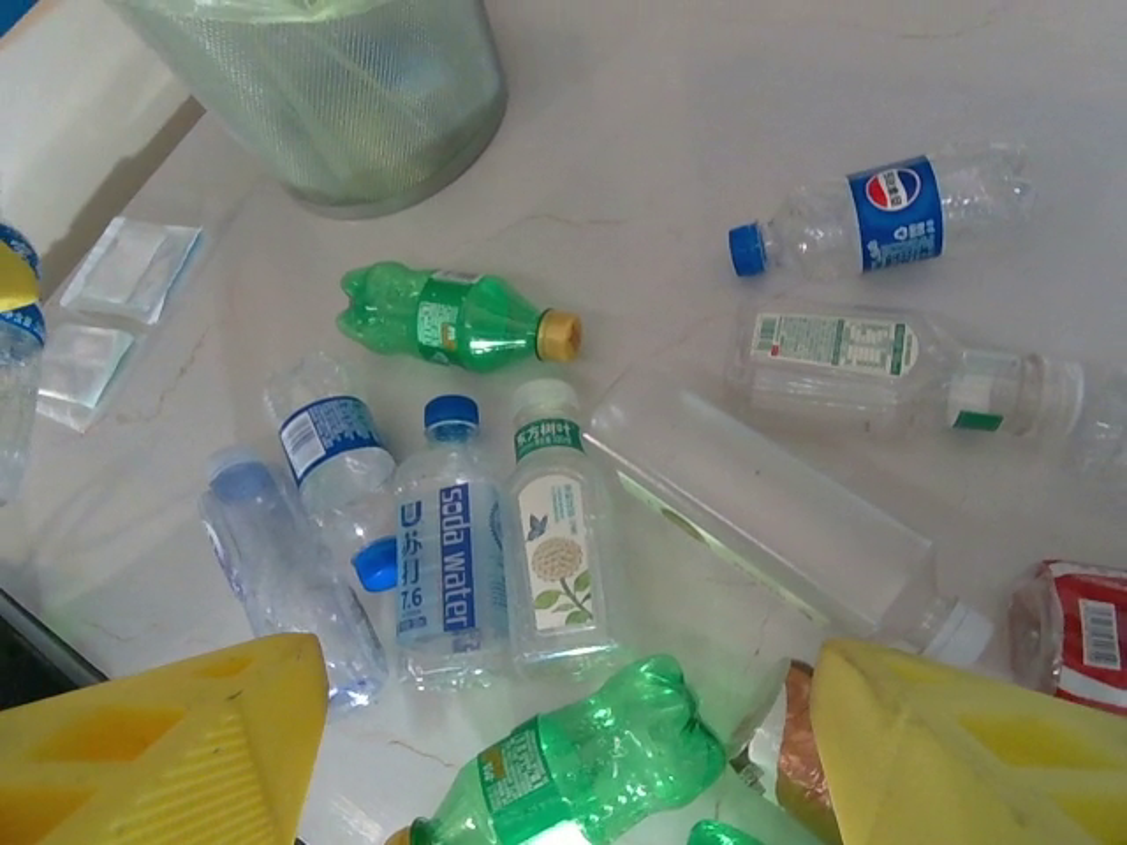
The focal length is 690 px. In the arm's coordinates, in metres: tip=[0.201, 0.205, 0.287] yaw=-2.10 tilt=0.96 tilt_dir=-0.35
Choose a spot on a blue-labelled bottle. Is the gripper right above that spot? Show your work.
Blue-labelled bottle: pixel (451, 617)
Going straight down, the gripper lands at: (694, 739)
Gap right in the picture ≈ -0.110 m
Gap up in the picture ≈ 0.054 m
Picture right, in the arm's axes = (cos(yaw), sin(yaw)) = (cos(-2.10), sin(-2.10)) = (-0.505, -0.863)
Picture up, in the arm's axes = (-sin(yaw), cos(yaw)) = (0.863, -0.505)
Move = gap right × picture right + gap up × picture up = -0.110 × (-0.505, -0.863) + 0.054 × (0.863, -0.505) = (0.102, 0.068) m
Goal = tip + move = (0.201, 0.205) + (0.102, 0.068) = (0.303, 0.273) m
Distance to move = √(0.102² + 0.068²) = 0.123 m
Lined up (within 0.02 m)? 0.123 ≥ 0.02, so no
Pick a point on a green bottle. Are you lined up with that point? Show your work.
Green bottle: pixel (467, 321)
Going straight down, the gripper lands at: (694, 739)
Gap right in the picture ≈ -0.114 m
Gap up in the picture ≈ 0.225 m
Picture right, in the arm's axes = (cos(yaw), sin(yaw)) = (cos(-2.10), sin(-2.10)) = (-0.505, -0.863)
Picture up, in the arm's axes = (-sin(yaw), cos(yaw)) = (0.863, -0.505)
Move = gap right × picture right + gap up × picture up = -0.114 × (-0.505, -0.863) + 0.225 × (0.863, -0.505) = (0.252, -0.015) m
Goal = tip + move = (0.201, 0.205) + (0.252, -0.015) = (0.453, 0.190) m
Distance to move = √(0.252² + (-0.015)²) = 0.252 m
Lined up (within 0.02 m)? 0.252 ≥ 0.02, so no
